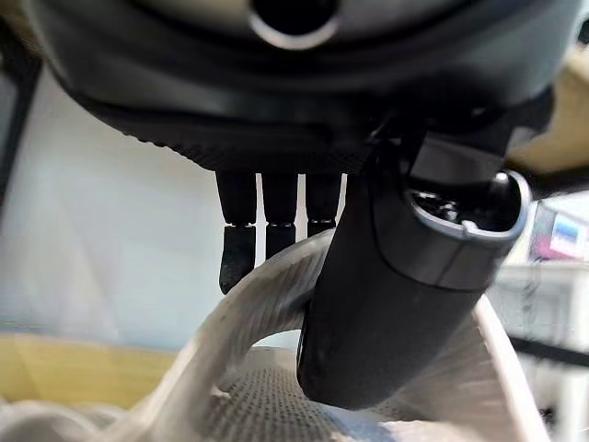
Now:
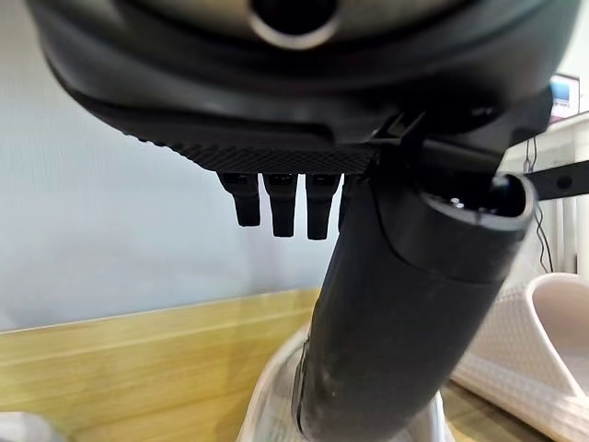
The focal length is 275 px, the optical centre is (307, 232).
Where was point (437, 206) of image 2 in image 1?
on the gripper
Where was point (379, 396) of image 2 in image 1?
on the gripper
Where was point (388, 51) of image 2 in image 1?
on the gripper
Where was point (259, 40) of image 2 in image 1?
on the gripper
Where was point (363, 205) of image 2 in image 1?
on the gripper
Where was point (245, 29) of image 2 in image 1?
on the gripper
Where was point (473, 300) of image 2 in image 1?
on the gripper
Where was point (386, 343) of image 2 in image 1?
on the gripper
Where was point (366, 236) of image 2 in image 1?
on the gripper
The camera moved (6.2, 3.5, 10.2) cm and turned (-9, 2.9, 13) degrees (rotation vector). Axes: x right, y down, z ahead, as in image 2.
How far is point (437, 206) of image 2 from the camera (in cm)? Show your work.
Match in image 1: it moves with the camera, so can't triangulate
Depth by eye ≈ 5.0 cm
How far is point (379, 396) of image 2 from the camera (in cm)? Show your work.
Match in image 1: it moves with the camera, so can't triangulate
Depth by eye ≈ 7.6 cm
